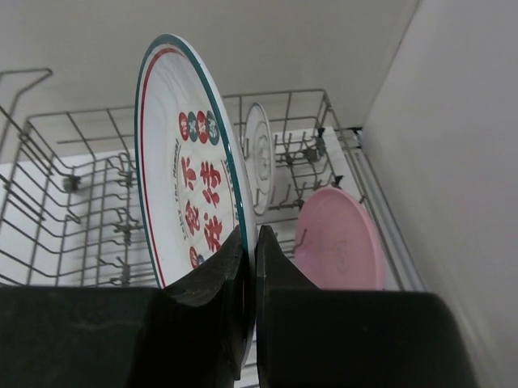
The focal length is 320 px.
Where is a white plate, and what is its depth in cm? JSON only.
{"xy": [260, 162], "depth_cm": 53.0}
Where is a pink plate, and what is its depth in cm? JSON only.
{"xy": [338, 252], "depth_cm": 44.1}
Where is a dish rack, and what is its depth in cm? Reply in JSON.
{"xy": [70, 224], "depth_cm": 54.9}
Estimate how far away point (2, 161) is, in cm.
62.2
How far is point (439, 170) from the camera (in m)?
0.509
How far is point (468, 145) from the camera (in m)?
0.446
